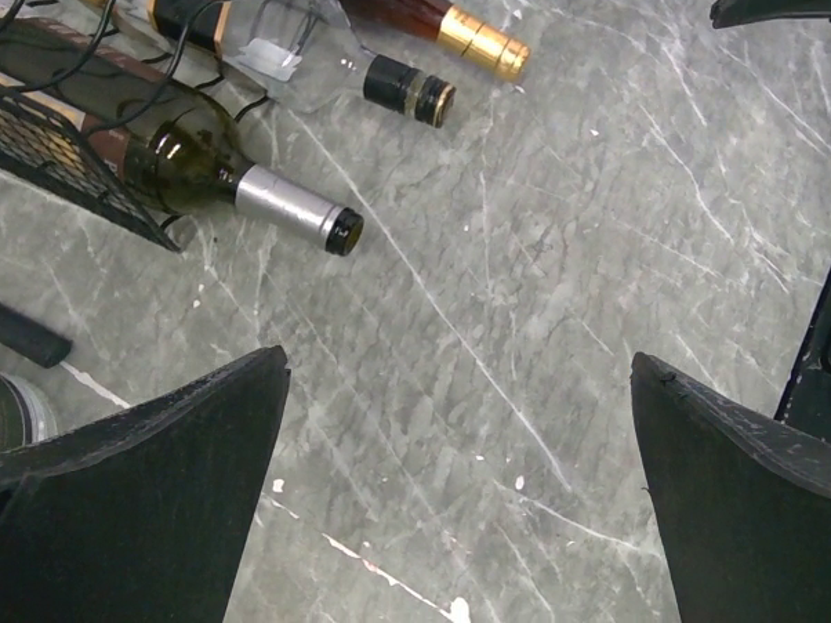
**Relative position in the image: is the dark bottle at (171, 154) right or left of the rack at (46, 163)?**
right

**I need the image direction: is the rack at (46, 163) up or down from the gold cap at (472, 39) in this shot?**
down

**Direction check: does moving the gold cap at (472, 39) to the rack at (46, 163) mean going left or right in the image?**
left

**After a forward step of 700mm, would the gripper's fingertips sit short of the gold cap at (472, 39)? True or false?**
False.

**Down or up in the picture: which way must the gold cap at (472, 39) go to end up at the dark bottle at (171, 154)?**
down

